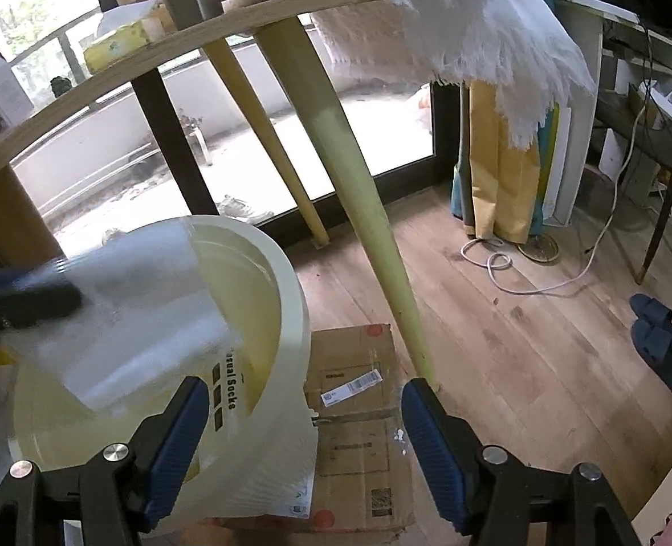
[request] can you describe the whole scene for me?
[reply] a gripper with two dark jaws is over a cream bin, with a blurry clear plastic item hanging above it. a cardboard box lies on the wood-look floor beside the bin, and pale yellow legs slant down from a piece of furniture above. behind are glass panes with bright light outside, a white furry cloth, a white cable and some slippers.
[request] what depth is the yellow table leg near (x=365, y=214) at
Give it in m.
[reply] 0.394 m
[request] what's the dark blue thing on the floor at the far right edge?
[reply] a pair of slippers
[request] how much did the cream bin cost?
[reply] can't tell from the photo
